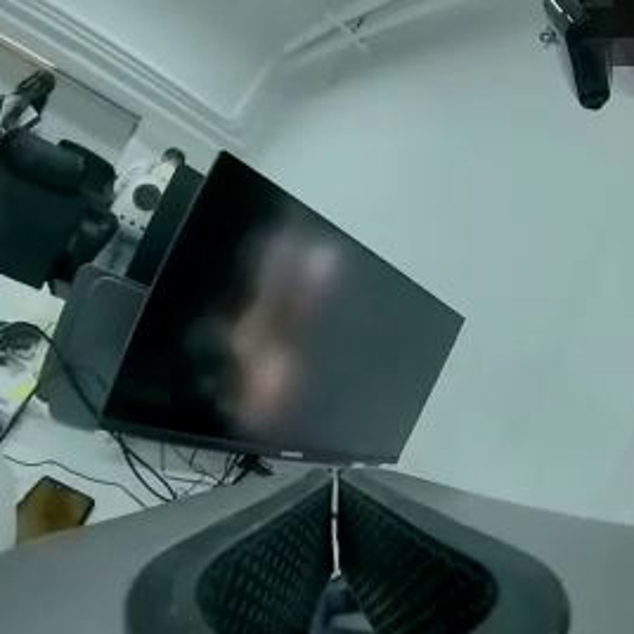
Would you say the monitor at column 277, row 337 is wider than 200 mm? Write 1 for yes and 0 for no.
1
